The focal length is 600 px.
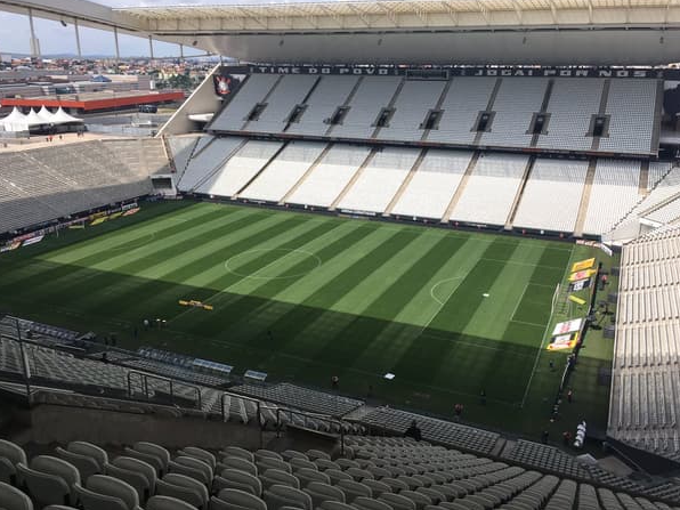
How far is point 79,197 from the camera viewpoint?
169 feet

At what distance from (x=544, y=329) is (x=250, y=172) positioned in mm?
36835

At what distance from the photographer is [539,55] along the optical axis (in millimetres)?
54338

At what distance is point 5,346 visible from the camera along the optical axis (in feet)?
54.2

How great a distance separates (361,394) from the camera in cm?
2502

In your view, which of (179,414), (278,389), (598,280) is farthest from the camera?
(598,280)

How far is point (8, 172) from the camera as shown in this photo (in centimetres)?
5038

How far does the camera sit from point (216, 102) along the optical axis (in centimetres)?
7059

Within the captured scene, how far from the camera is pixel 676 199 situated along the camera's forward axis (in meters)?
43.6

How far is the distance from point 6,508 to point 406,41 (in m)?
56.9

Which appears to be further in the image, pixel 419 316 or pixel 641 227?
pixel 641 227

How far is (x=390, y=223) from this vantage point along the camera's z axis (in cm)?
4948

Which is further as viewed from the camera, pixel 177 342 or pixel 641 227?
pixel 641 227

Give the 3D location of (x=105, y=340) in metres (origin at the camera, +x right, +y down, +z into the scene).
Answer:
(-11.25, 4.11, 28.59)

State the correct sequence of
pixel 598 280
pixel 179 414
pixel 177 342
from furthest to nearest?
1. pixel 598 280
2. pixel 177 342
3. pixel 179 414

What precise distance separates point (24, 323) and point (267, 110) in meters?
41.3

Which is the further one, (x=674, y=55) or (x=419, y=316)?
(x=674, y=55)

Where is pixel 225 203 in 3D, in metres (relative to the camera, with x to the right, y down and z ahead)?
(-10.85, -4.86, 56.40)

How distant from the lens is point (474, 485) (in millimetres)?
11159

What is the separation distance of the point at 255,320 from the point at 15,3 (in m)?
24.6

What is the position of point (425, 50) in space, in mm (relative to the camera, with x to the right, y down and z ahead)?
(8240, -19798, 57877)

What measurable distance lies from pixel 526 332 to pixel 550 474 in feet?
44.0

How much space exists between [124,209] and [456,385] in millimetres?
37828
